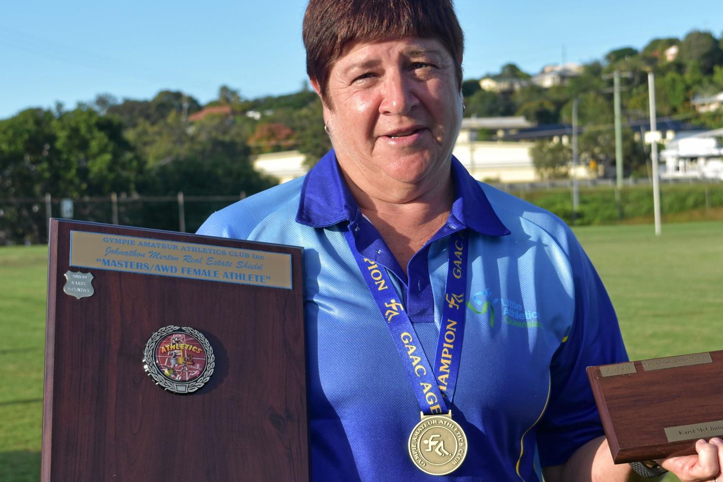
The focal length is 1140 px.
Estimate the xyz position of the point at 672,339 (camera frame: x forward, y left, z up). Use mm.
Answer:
(12403, -3410, -1077)

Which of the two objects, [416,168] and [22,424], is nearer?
[416,168]

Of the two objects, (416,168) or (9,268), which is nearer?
(416,168)

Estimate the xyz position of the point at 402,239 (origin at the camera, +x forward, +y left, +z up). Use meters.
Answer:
(2.25, -0.08, 0.00)

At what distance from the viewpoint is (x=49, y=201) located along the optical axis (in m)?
45.5

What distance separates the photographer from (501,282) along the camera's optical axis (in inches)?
85.8

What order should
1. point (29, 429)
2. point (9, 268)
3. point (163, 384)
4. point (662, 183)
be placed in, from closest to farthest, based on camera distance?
point (163, 384)
point (29, 429)
point (9, 268)
point (662, 183)

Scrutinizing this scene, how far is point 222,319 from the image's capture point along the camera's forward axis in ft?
6.68

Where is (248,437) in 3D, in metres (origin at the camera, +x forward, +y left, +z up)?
(1.98, 0.20, -0.34)

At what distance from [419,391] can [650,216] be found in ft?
198

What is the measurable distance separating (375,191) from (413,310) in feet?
0.90

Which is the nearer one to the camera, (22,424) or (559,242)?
(559,242)

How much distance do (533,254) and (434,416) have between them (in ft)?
1.37

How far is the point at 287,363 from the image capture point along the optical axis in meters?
2.03

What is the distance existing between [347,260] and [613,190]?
6752cm

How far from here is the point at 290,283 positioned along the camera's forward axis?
209 centimetres

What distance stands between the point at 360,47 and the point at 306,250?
40 cm

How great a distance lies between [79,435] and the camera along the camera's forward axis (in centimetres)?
188

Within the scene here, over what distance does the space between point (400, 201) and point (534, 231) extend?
278 mm

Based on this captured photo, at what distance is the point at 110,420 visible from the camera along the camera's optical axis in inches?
75.2

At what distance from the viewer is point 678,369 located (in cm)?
213

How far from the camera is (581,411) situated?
235cm

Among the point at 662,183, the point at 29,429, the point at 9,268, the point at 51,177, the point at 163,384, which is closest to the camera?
the point at 163,384
